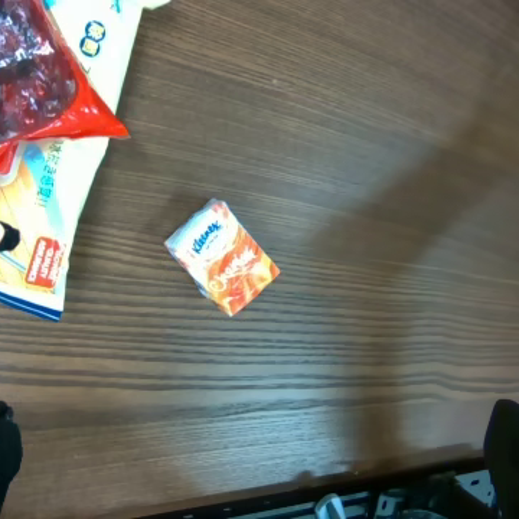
Side to side, the width of the small orange pack is about 4.9 cm.
The small orange pack has a depth from the camera of 32.7 cm.
In real life, the small orange pack is about 7.4 cm long.
